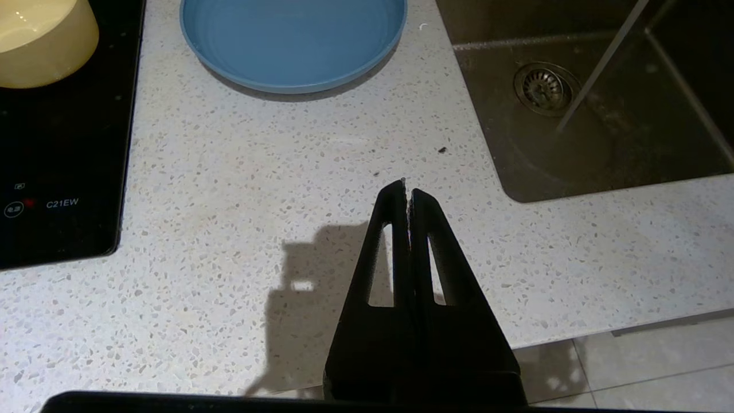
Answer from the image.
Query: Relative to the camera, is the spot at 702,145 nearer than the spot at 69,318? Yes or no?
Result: No
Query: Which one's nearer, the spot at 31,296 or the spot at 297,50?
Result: The spot at 31,296
